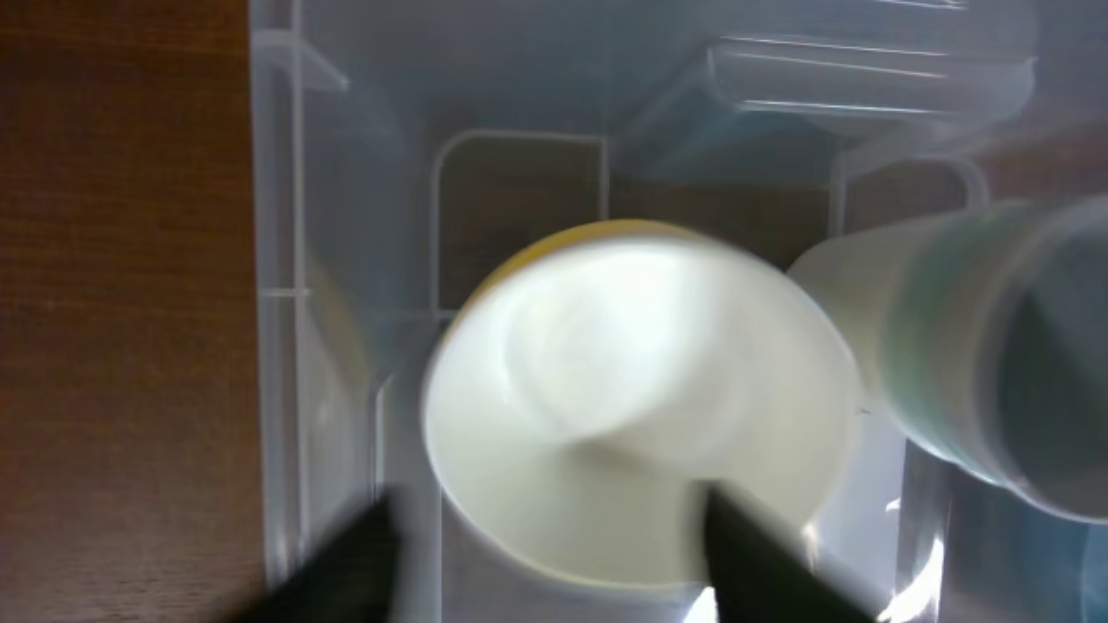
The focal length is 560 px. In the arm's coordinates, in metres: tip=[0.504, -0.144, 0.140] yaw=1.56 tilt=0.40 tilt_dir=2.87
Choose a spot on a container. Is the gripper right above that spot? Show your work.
Container: pixel (475, 123)
Going straight down, the gripper lands at: (522, 393)
Error right in the image: about -0.018 m
Error up in the image: about 0.100 m
Image right, in the arm's axes = (cos(yaw), sin(yaw)) = (cos(1.56), sin(1.56)) = (0.011, 1.000)
Image up, in the arm's axes = (-sin(yaw), cos(yaw)) = (-1.000, 0.011)
Move = error right * image right + error up * image up = -0.018 * (0.011, 1.000) + 0.100 * (-1.000, 0.011) = (-0.100, -0.017) m
Target = tip + move = (0.504, -0.144) + (-0.100, -0.017) = (0.404, -0.161) m
Length of the move = sqrt((-0.100)^2 + (-0.017)^2) = 0.101 m
Lined up (within 0.02 m)? 0.101 >= 0.02, so no
